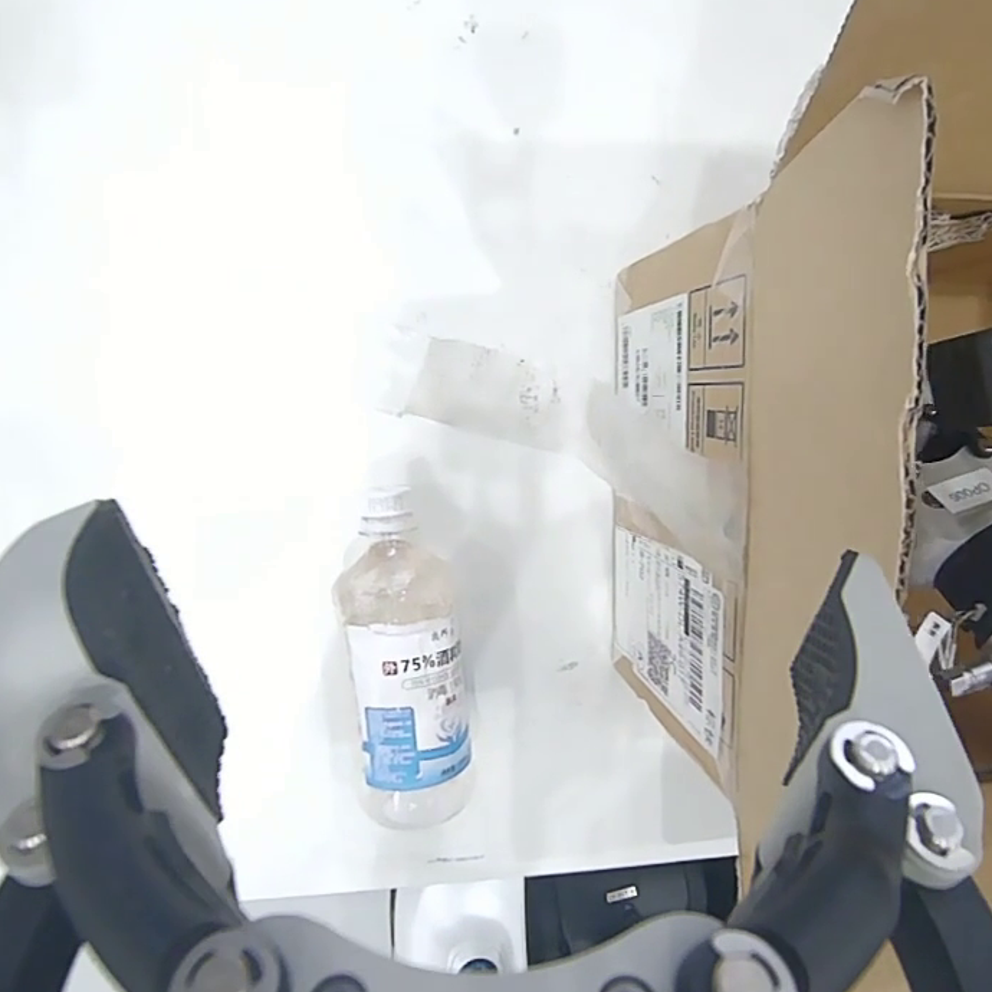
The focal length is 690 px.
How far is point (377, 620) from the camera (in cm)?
34.9
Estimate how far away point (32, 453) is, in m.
0.359
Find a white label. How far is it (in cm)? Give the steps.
Pixel: (409, 669)
Endpoints: (401, 625), (421, 788)
Span in the image = √((421 - 401)² + (788 - 625)²) = 164 px
True span ≈ 8.8 cm
Depth = focal length · true span / span in the image = 690 · 8.8 / 164 = 37.0 cm
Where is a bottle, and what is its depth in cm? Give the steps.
Pixel: (396, 600)
Endpoints: (378, 487), (427, 826)
Span in the image = √((427 - 378)² + (826 - 487)²) = 343 px
True span ≈ 18.3 cm
Depth = focal length · true span / span in the image = 690 · 18.3 / 343 = 36.8 cm
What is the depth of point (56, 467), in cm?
36.2
